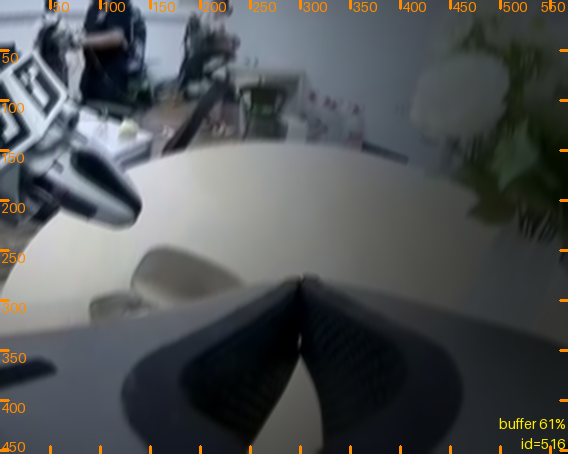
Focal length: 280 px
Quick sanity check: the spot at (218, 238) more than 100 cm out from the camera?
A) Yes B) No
B

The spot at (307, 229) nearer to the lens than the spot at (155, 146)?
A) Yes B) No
A

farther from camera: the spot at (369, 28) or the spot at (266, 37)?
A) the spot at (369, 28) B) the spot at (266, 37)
B

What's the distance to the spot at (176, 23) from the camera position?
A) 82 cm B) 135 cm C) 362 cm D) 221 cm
C

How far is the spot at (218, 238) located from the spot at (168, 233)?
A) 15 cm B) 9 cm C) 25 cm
B

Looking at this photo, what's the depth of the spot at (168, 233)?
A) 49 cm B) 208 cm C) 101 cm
A

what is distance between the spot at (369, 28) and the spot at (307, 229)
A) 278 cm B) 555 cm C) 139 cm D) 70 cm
A

